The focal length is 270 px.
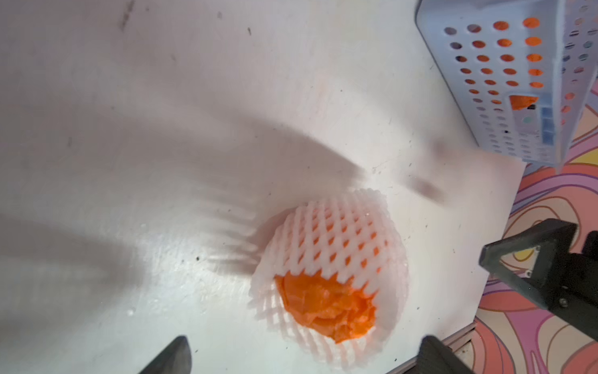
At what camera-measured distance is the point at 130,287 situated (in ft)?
0.349

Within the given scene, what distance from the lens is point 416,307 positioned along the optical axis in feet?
1.066

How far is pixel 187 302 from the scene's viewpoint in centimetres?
12.4

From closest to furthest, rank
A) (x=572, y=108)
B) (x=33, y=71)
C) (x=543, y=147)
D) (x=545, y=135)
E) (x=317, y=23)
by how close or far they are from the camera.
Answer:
(x=33, y=71) → (x=317, y=23) → (x=545, y=135) → (x=543, y=147) → (x=572, y=108)

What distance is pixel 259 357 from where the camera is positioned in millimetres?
163

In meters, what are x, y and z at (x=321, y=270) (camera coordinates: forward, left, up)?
(0.119, -0.010, -0.035)

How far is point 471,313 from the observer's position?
549 mm

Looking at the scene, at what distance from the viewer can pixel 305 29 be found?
0.438 ft

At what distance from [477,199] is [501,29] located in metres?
0.288

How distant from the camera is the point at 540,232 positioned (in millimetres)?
202

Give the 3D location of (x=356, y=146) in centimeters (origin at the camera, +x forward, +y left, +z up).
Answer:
(17.8, -3.8, 2.5)

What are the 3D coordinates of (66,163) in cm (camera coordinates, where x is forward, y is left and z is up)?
(8.7, 7.3, 0.7)

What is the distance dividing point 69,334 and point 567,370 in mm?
787

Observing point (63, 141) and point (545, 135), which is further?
point (545, 135)

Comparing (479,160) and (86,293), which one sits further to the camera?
(479,160)

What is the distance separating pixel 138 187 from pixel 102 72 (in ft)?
0.120

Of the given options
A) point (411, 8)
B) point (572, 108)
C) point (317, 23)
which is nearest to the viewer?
point (317, 23)

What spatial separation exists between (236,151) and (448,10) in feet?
0.527

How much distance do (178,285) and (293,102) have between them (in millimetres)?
97

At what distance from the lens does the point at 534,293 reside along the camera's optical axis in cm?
20.6

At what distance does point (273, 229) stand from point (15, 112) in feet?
0.343

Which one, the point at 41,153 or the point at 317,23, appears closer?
the point at 41,153

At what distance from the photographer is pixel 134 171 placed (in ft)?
0.326
